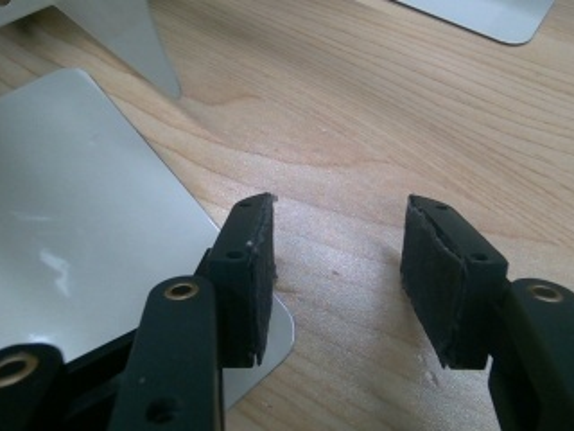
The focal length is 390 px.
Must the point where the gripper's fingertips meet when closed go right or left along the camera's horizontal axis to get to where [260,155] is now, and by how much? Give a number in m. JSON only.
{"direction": "left", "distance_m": 0.023}

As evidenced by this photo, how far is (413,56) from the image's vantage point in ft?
0.503

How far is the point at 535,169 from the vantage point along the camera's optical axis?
0.124 metres

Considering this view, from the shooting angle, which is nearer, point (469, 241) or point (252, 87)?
point (469, 241)

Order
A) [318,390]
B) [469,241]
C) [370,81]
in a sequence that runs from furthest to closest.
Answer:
[370,81] > [318,390] > [469,241]

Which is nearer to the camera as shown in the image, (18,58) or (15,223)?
(15,223)

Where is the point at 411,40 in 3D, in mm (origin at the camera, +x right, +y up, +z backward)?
(52, 73, -159)

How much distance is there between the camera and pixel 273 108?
0.142m

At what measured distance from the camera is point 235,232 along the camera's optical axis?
3.13 inches

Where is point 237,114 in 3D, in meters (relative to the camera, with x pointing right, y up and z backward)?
(-0.017, 0.036, -0.141)

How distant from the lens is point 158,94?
0.147 m

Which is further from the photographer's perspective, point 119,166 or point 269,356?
point 119,166

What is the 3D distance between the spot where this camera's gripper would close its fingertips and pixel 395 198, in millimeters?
24

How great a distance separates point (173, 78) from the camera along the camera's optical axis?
14.3 cm

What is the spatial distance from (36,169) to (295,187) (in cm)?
8.5

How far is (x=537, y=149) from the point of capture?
0.128 m

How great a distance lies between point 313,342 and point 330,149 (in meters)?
0.063

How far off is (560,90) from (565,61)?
1.8 cm

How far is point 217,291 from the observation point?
7.2 centimetres

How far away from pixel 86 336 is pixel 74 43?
0.123m

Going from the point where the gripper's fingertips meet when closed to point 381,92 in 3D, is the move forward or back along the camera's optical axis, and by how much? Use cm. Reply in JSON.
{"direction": "forward", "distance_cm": 3.2}

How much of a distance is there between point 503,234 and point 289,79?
0.093m

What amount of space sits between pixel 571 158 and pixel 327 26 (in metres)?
0.107

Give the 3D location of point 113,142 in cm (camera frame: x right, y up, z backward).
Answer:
(-5.9, 2.5, -13.6)

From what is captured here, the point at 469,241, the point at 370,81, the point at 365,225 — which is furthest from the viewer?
the point at 370,81

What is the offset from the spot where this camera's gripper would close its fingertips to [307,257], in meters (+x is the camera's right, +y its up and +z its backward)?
(-0.009, -0.006, 0.000)

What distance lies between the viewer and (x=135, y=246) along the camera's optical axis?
0.379ft
